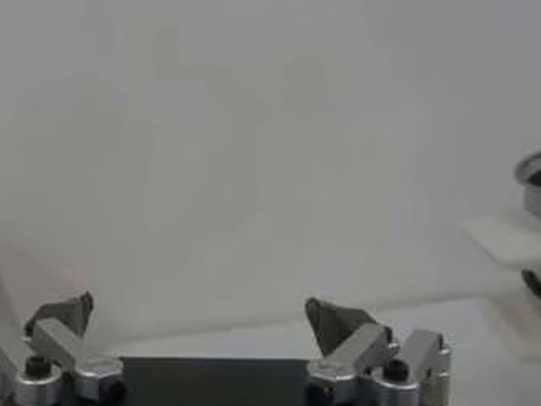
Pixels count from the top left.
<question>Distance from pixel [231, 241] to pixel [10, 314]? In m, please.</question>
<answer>about 0.34 m</answer>
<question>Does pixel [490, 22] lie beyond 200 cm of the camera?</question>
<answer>nope</answer>
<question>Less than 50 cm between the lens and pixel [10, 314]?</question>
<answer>nope</answer>
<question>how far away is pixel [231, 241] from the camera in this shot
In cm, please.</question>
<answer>about 73 cm</answer>
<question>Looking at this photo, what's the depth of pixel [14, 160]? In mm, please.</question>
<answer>about 700 mm</answer>
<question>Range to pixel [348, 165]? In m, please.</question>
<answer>about 0.71 m</answer>
